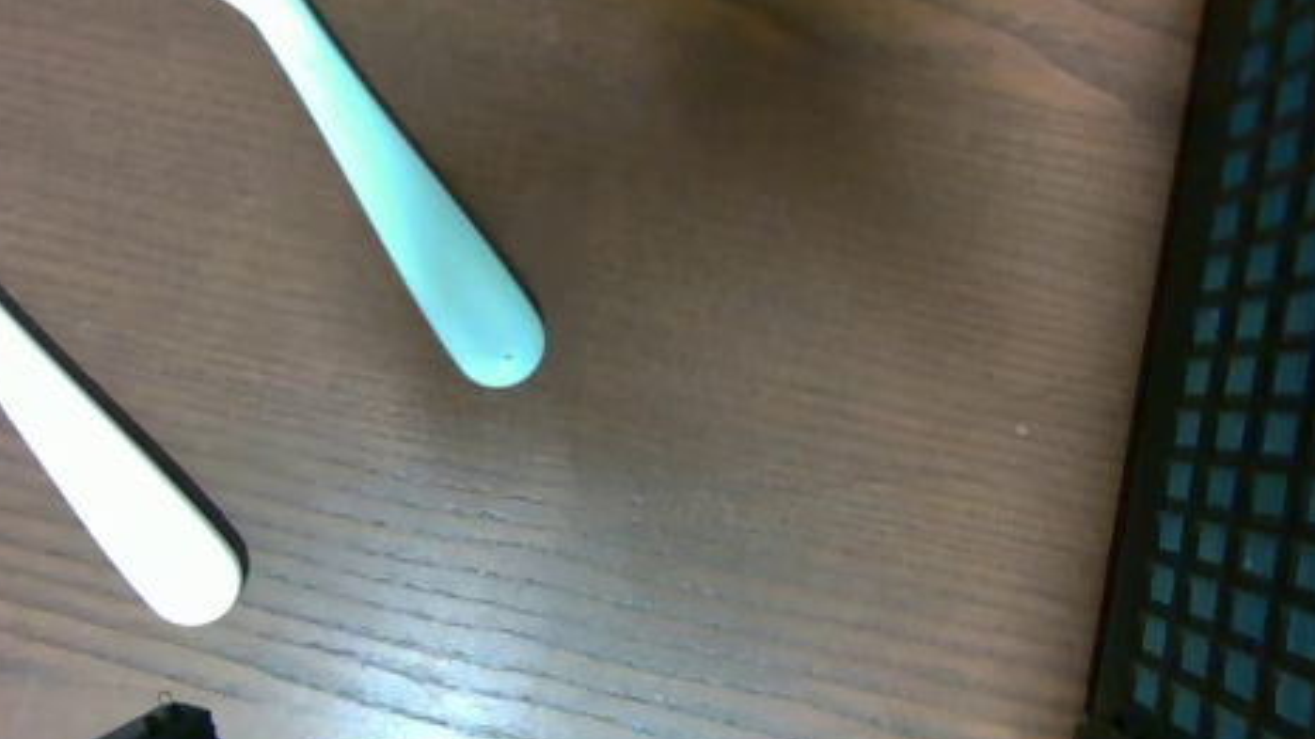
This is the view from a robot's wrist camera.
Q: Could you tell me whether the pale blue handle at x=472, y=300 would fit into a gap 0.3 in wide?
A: No
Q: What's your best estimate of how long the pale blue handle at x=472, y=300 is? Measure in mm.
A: About 102 mm
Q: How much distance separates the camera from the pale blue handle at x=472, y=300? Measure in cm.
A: About 21.6 cm
